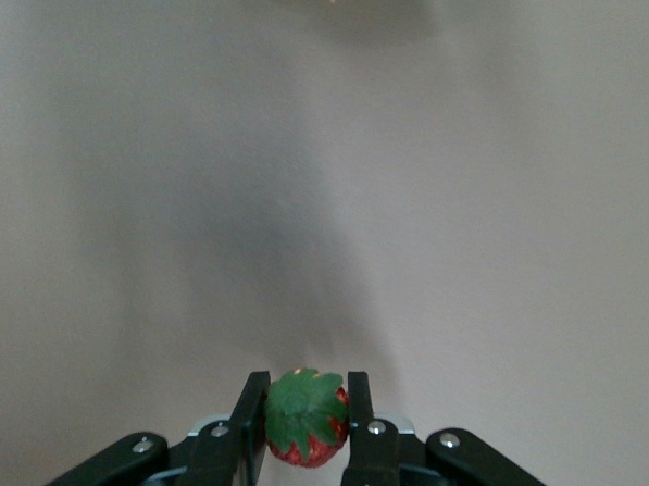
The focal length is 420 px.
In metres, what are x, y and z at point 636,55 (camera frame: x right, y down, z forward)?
(0.188, -0.113, 0.245)

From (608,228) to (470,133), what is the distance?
89 mm

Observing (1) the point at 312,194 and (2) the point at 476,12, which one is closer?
(1) the point at 312,194

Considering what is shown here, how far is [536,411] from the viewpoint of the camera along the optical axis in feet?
0.64

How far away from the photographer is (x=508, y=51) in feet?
0.80

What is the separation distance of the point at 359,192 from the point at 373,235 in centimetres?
2.4

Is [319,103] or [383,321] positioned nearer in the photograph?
[383,321]

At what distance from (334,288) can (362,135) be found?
0.278 ft

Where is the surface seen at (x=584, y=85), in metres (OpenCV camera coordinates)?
(0.152, -0.092, 0.240)

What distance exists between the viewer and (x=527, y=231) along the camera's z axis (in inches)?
8.53

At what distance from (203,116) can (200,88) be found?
1.8cm

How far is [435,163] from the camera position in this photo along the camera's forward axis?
22.4 cm

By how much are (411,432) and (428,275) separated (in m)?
0.09

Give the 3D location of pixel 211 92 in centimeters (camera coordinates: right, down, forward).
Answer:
(-6.2, -8.2, 23.1)

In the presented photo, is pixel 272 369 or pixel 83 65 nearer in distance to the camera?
pixel 272 369

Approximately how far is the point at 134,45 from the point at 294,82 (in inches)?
3.65

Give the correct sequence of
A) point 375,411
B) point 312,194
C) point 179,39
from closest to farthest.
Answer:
point 375,411, point 312,194, point 179,39

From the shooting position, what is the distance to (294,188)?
8.61 inches

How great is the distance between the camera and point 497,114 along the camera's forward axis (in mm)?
233

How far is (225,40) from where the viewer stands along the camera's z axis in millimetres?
240

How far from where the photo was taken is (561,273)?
212mm

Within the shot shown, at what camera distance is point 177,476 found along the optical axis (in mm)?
100

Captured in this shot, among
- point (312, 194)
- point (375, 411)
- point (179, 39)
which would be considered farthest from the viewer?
point (179, 39)
